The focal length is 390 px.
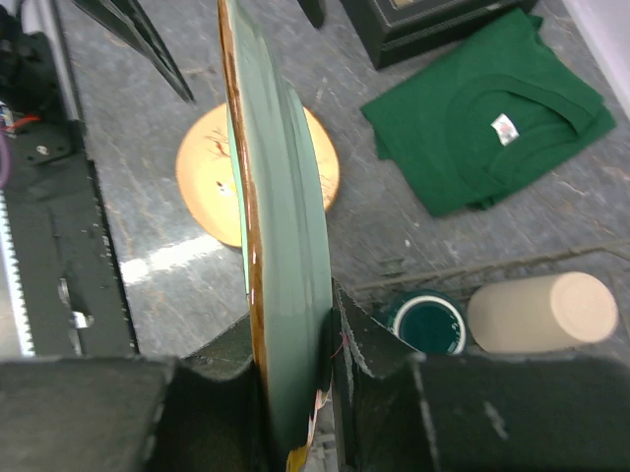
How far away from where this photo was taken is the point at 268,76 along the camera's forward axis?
84 mm

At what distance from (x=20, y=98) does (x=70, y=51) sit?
4.50 inches

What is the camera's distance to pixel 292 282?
0.078 metres

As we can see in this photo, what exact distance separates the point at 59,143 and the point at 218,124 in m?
0.213

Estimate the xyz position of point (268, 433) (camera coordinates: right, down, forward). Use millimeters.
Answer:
(-9, 40, 78)

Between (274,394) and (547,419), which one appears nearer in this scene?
(547,419)

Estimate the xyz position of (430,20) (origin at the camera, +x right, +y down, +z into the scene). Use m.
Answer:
(0.145, -0.269, 0.471)

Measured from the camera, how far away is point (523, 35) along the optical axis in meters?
0.513

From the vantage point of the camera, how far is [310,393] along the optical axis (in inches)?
3.44

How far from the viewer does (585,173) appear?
1.641 ft

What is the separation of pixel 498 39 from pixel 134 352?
0.615 m

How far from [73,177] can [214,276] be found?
0.233 meters

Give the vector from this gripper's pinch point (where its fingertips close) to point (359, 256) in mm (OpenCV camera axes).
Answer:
(60, 3, 331)

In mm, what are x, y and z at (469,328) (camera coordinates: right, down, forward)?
(185, 109, 454)

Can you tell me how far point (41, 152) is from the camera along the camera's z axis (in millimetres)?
501

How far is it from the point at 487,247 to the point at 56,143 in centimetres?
57.6

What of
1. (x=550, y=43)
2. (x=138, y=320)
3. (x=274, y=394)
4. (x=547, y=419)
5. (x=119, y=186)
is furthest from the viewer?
(x=550, y=43)

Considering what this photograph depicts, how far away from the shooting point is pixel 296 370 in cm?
8.2

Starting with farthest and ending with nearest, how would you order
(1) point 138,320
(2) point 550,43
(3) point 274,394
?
1. (2) point 550,43
2. (1) point 138,320
3. (3) point 274,394

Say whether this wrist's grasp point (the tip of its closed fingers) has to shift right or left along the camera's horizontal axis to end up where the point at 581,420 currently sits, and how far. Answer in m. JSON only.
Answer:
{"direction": "right", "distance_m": 0.023}

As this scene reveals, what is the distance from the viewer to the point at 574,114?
1.609ft

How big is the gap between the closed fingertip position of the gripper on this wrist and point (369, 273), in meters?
0.335

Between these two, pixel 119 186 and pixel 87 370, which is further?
pixel 119 186

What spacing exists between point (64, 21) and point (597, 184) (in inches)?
30.61

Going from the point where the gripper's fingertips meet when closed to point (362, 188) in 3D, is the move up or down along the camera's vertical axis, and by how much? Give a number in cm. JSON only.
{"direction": "up", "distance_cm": 8.4}

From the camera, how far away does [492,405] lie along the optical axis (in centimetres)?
3.5
